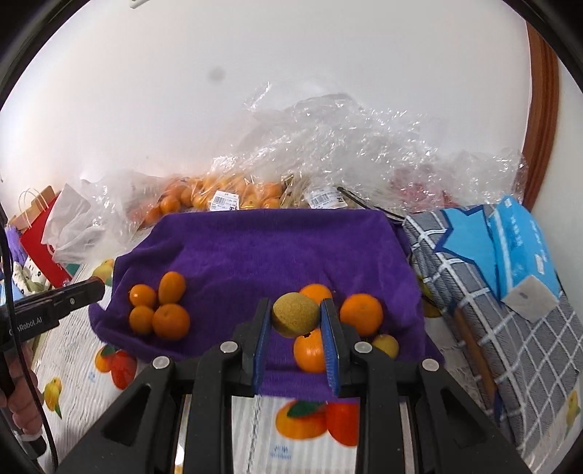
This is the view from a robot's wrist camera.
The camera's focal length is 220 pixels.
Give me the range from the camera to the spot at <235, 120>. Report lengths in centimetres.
34.9 centimetres
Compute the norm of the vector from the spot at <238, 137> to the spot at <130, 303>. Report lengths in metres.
0.325 metres
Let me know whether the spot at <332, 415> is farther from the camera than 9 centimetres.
Yes
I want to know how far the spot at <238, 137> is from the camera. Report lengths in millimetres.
367 millimetres
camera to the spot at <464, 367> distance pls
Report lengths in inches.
6.0 inches
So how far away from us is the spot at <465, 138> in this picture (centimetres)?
30.4 centimetres
